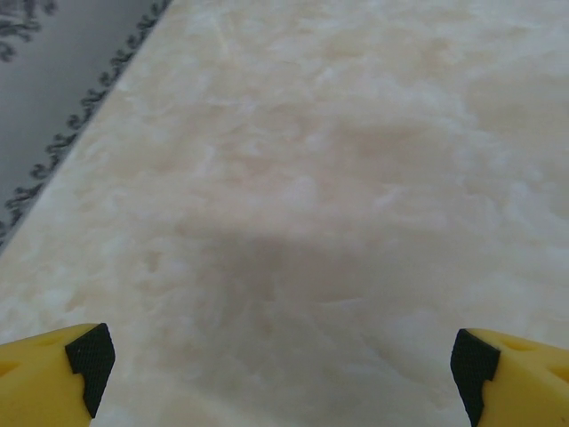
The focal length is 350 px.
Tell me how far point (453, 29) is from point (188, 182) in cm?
20.9

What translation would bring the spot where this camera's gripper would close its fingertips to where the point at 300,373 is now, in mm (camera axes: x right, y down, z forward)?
(9, 35, 61)

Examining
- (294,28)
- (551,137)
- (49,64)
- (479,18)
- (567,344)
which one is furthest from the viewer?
(49,64)

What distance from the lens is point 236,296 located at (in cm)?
17.8

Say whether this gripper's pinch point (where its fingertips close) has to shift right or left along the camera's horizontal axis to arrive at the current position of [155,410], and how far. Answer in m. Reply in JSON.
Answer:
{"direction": "left", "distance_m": 0.058}

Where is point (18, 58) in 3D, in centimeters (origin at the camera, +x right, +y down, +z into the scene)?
(-20.8, -12.6, 27.6)

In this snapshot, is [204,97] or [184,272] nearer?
[184,272]

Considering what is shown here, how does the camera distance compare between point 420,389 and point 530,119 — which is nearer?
point 420,389

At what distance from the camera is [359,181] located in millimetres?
196

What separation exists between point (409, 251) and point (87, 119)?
33.0 centimetres

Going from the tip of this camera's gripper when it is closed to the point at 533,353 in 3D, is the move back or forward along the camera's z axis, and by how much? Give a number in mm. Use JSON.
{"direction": "back", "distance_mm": 19}

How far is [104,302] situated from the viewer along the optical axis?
0.628 feet

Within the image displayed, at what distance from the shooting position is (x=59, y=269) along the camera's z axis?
0.683 ft

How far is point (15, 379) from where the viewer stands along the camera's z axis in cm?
6.3

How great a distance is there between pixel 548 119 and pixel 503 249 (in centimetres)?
8.6

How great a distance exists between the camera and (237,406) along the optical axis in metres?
0.153

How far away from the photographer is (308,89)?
0.239 m

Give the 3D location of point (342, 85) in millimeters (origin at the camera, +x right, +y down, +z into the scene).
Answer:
(43, -88, 234)

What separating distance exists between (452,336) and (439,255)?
38 millimetres

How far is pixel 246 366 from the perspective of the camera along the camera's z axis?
16.1 cm

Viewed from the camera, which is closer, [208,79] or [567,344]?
[567,344]

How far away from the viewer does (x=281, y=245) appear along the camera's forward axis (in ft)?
0.613

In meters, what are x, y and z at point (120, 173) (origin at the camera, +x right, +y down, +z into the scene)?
(-0.108, -0.030, 0.237)

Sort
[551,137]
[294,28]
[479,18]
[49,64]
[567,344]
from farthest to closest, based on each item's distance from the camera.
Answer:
[49,64] → [294,28] → [479,18] → [551,137] → [567,344]

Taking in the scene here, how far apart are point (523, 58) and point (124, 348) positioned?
0.286 meters

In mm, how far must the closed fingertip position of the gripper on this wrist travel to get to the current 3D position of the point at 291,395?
72

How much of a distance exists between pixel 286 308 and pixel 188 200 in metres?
0.091
